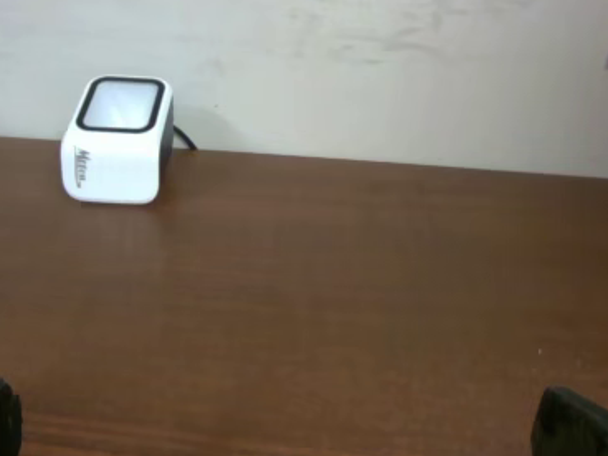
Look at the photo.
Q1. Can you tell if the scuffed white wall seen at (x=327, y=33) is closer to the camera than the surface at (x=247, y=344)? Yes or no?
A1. No

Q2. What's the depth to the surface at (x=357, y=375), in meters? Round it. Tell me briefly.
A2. The surface at (x=357, y=375) is at a depth of 0.34 m.

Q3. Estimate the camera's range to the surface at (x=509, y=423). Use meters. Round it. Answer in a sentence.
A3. Measured from the camera, the surface at (x=509, y=423) is 0.32 m away.

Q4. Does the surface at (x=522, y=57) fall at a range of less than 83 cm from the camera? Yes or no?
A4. Yes

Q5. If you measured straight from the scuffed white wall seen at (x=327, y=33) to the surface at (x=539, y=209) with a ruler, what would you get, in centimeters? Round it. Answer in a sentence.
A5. The distance separating the scuffed white wall seen at (x=327, y=33) and the surface at (x=539, y=209) is roughly 28 cm.

